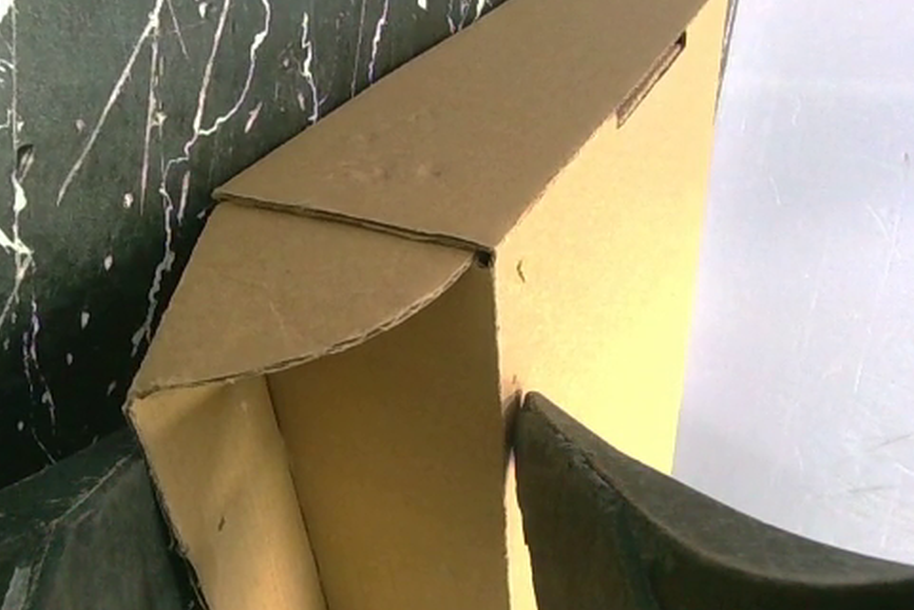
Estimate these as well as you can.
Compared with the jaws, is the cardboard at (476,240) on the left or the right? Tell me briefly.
Measured against the claw, the cardboard at (476,240) lies right.
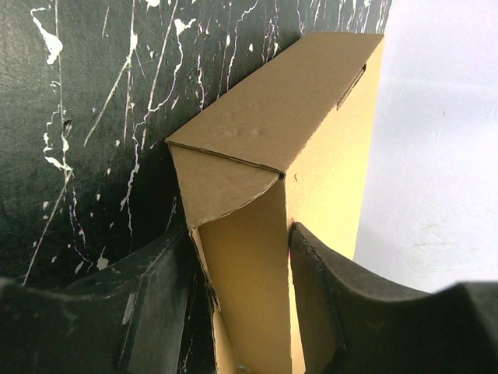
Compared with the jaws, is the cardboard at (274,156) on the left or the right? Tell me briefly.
Measured against the claw, the cardboard at (274,156) lies right.
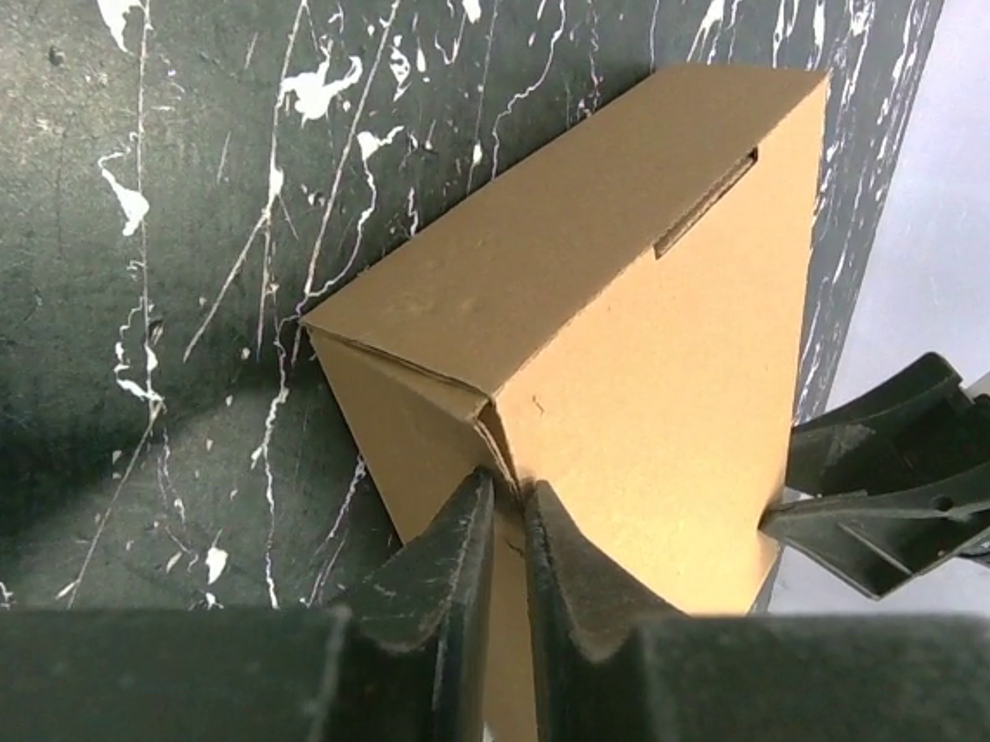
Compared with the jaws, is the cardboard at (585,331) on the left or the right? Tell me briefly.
Measured against the claw, the cardboard at (585,331) lies right.
